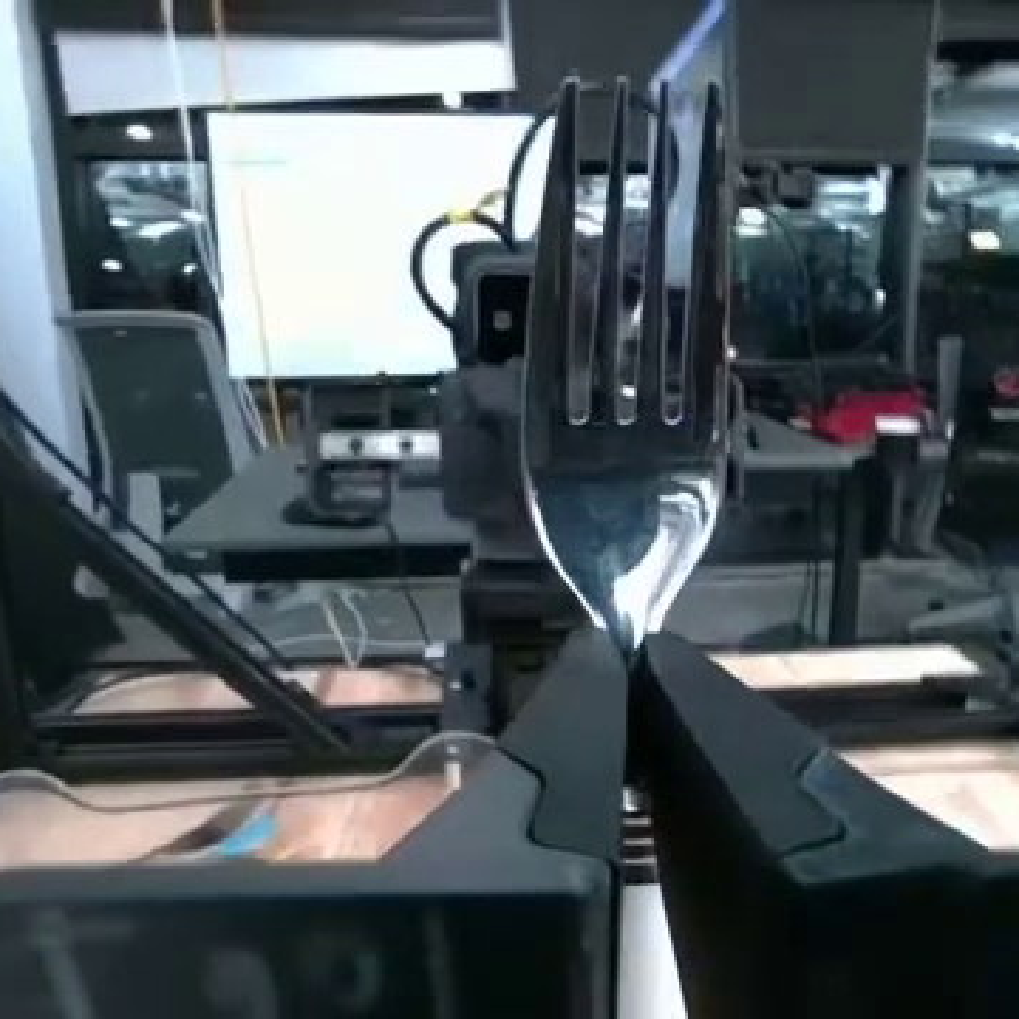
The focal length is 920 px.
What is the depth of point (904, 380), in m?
2.700
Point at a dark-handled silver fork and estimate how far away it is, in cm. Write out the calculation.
Location: (626, 369)
Opposite edges: (527, 367), (726, 367)
Span in the image = 726 − 527 = 199 px
Actual span ≈ 2.5 cm
Depth = focal length × actual span / span in the image = 920 × 2.5 / 199 = 11.6 cm
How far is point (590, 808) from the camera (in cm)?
6.4
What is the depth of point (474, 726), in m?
0.643
